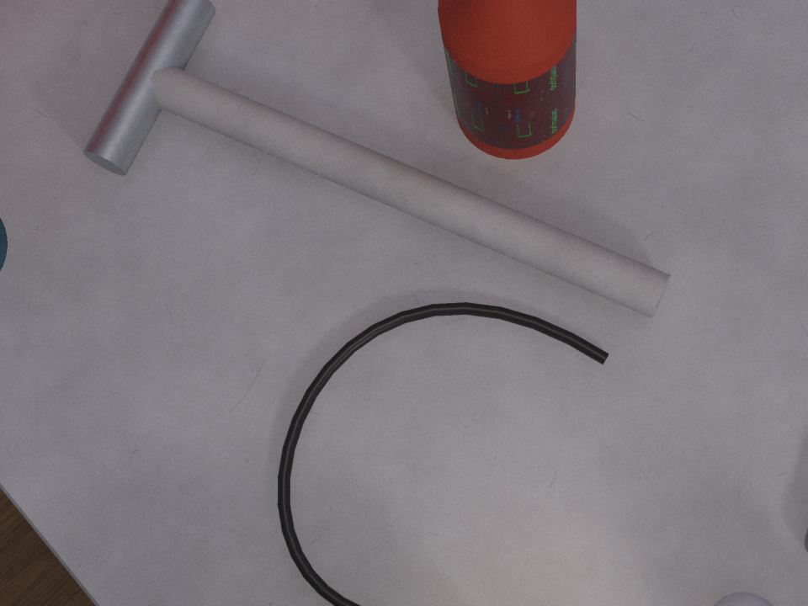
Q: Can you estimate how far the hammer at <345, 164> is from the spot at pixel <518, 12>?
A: Approximately 15.5 cm.
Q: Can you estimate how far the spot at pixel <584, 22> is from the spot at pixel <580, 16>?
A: Approximately 0.4 cm.
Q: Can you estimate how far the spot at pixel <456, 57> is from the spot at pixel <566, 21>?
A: Approximately 5.6 cm.
